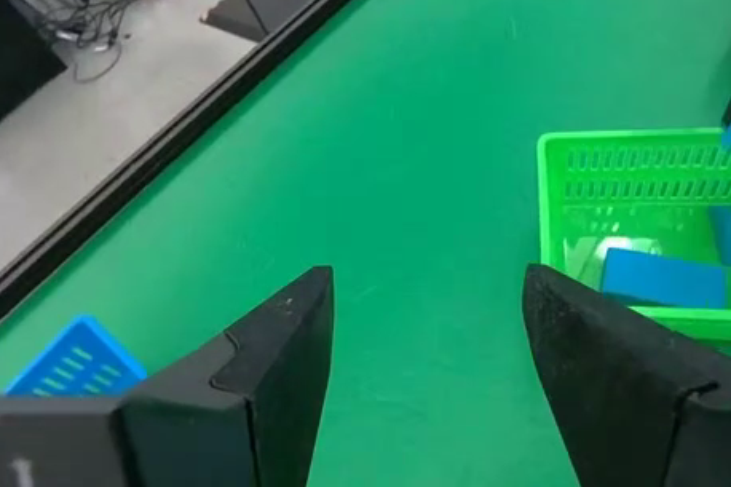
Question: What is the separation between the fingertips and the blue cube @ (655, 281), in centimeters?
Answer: 21.7cm

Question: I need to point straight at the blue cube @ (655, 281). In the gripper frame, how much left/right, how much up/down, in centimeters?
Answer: right 13.7cm / down 7.6cm

